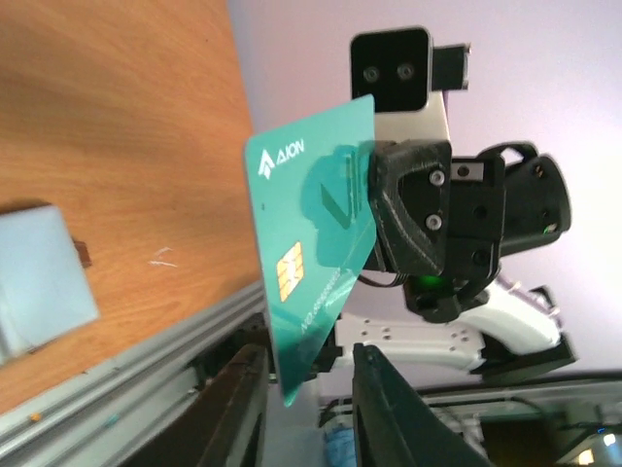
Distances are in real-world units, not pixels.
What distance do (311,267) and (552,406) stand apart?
0.806 metres

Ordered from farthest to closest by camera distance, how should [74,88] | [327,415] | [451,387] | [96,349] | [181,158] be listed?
[327,415], [451,387], [181,158], [74,88], [96,349]

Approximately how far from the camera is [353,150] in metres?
0.108

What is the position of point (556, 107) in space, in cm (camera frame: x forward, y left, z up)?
(66.6, -43.9, 21.8)

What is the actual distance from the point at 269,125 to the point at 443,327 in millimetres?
538

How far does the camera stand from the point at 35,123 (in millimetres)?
311

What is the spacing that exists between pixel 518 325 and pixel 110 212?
43.3 cm

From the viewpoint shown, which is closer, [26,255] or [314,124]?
[314,124]

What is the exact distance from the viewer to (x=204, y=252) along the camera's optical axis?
516 mm

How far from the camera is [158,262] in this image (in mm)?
424

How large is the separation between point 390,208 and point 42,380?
11.51 inches

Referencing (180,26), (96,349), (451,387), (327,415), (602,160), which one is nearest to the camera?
(96,349)

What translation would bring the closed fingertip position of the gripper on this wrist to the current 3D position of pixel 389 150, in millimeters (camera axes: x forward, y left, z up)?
(43, -29, 63)

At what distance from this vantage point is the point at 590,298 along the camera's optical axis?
0.672 m

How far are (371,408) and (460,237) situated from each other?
0.134m

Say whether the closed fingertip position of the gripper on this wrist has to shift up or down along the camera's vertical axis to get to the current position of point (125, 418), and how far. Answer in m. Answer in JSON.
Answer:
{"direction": "down", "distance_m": 0.136}

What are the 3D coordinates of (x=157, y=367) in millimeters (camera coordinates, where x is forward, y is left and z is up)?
(397, 157, -143)

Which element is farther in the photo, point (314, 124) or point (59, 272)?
point (59, 272)

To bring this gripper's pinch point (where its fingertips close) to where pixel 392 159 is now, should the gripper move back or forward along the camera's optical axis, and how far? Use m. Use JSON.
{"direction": "forward", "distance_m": 0.032}

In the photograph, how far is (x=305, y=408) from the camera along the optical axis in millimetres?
750

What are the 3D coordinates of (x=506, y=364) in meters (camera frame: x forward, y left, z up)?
(0.461, -0.243, -0.163)

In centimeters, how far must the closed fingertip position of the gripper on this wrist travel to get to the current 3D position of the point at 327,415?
80.1

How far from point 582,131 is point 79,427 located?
0.820 meters

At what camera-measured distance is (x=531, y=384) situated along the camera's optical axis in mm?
699

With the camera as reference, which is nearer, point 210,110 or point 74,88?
point 74,88

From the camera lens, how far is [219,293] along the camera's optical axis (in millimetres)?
533

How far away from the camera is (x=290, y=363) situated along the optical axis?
0.088 m
